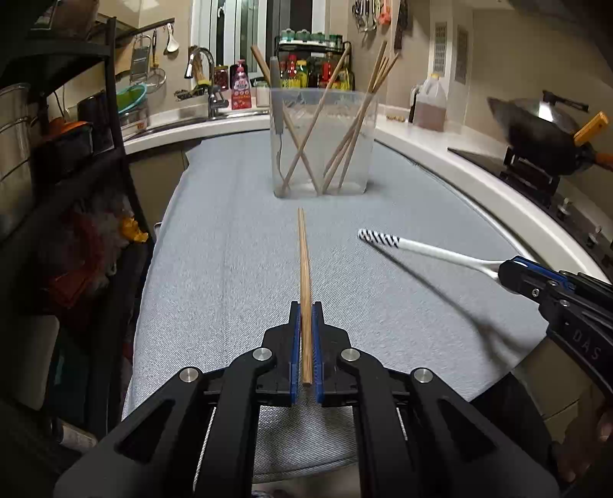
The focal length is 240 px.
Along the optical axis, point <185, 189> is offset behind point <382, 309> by 177 mm.
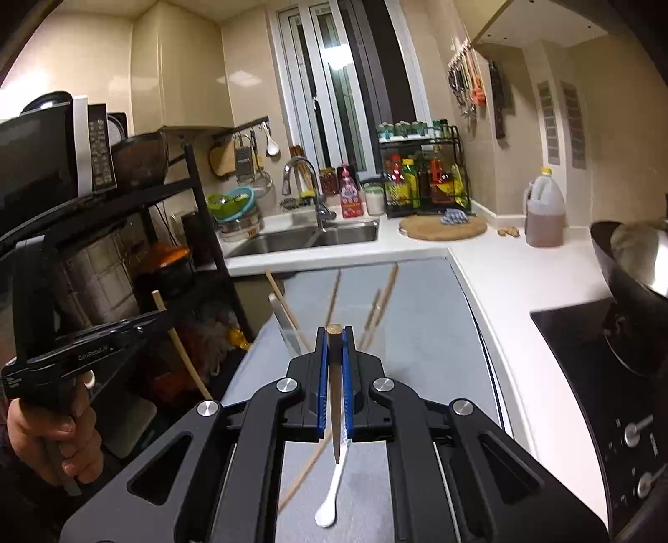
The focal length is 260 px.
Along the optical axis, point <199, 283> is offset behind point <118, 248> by 310 mm.
